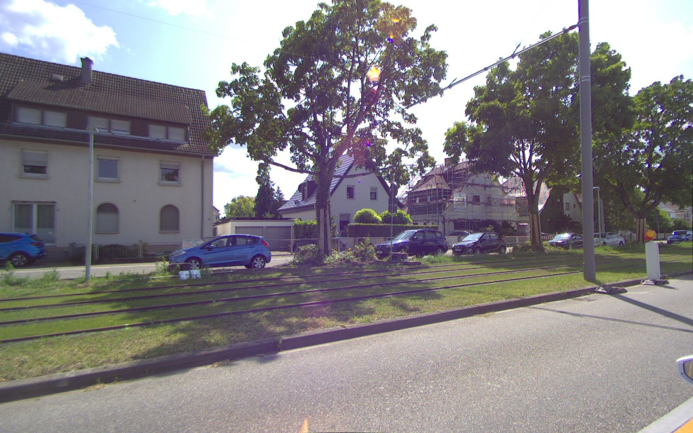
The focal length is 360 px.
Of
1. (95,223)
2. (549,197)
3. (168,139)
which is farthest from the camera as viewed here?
(549,197)

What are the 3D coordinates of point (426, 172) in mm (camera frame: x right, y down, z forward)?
(10433, -6049, 48298)

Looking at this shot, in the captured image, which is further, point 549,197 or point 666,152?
point 549,197

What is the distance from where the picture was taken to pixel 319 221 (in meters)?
16.3

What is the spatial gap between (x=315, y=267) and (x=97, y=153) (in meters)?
16.7

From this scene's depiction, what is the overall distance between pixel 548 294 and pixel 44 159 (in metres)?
25.3

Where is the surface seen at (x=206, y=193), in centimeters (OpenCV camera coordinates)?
(-977, -169, 2435)

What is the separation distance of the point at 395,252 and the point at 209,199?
14.3 m

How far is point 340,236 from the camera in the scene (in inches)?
1236

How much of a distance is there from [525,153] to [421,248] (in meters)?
12.8

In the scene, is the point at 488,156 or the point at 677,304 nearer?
the point at 677,304

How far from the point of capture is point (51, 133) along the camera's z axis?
781 inches

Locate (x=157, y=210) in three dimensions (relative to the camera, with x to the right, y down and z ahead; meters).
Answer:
(-12.30, -0.56, 22.79)

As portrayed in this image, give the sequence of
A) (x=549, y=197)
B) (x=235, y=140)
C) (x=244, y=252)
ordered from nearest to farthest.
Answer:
1. (x=235, y=140)
2. (x=244, y=252)
3. (x=549, y=197)

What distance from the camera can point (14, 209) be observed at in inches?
773

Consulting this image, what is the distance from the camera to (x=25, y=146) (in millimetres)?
19647

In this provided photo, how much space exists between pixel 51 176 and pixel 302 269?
55.7ft

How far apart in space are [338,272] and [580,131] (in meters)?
8.74

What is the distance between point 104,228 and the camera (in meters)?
21.3

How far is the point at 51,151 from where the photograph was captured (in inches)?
790

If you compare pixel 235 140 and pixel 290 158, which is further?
pixel 290 158

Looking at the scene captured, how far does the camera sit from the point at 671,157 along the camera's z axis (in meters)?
29.3

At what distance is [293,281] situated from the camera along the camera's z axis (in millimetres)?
10454
